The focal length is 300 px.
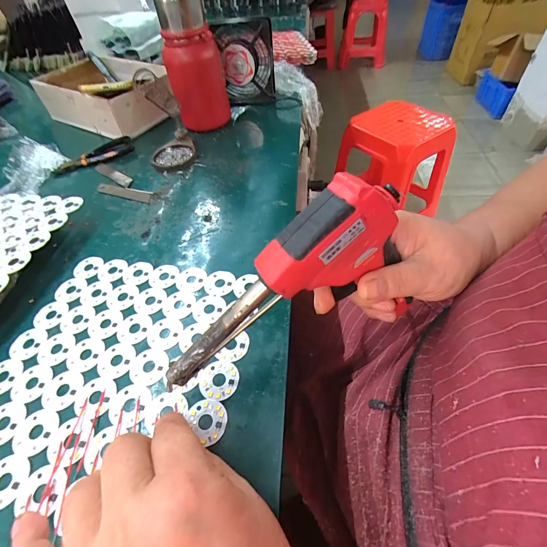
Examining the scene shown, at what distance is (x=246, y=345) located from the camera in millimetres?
247

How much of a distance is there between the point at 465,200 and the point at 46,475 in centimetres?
175.1

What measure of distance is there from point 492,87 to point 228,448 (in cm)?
247.2

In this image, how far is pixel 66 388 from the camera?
0.239m

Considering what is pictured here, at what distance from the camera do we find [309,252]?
16.8cm

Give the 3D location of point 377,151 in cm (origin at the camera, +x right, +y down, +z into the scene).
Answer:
(38.3, -44.7, 108.6)

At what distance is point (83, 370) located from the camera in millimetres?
248

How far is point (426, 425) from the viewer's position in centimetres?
21.3

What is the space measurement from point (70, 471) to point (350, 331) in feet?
0.905

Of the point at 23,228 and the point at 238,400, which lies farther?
the point at 23,228

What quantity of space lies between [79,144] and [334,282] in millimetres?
1132

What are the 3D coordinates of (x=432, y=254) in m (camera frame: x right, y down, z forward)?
(0.111, -0.013, 0.207)

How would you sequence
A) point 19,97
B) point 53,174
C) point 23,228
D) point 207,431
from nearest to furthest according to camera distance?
point 207,431 → point 23,228 → point 53,174 → point 19,97

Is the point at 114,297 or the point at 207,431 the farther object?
the point at 114,297

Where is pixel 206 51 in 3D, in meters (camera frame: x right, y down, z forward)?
(-0.102, -0.340, 0.452)

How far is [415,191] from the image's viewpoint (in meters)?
1.308

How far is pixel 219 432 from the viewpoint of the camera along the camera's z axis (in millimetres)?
208

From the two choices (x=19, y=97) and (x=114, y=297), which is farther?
(x=19, y=97)

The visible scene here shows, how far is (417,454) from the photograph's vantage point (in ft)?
0.678

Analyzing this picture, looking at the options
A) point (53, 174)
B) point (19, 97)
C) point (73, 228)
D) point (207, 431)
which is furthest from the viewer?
point (19, 97)

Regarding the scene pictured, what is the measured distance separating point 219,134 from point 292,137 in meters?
0.128

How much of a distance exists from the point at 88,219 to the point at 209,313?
0.785 ft

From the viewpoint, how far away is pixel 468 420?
167mm
